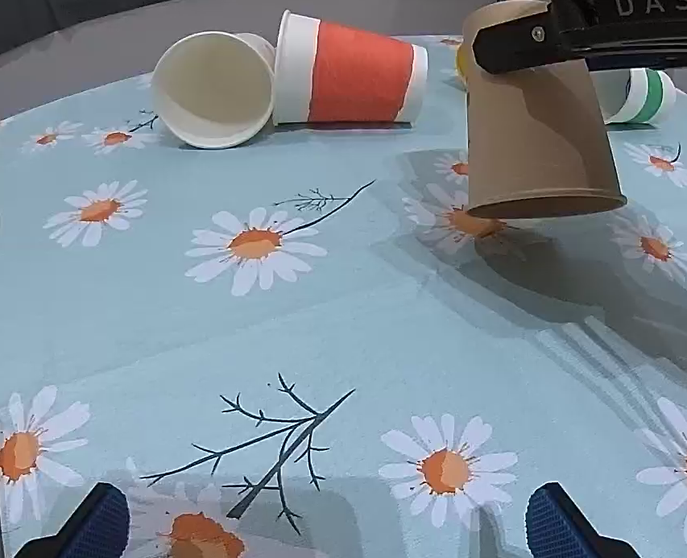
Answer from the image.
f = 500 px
Please compute the straight-line distance between the point at (x=256, y=439) and the point at (x=544, y=492).
a) 31 cm b) 5 cm c) 16 cm d) 9 cm
-> d) 9 cm
Say the depth of the point at (x=524, y=547).
a) 28 cm b) 18 cm c) 8 cm d) 12 cm
-> d) 12 cm
How far apart are the point at (x=681, y=329) and the point at (x=641, y=43) in real space, point to point?
a) 14 cm b) 8 cm c) 4 cm
-> a) 14 cm
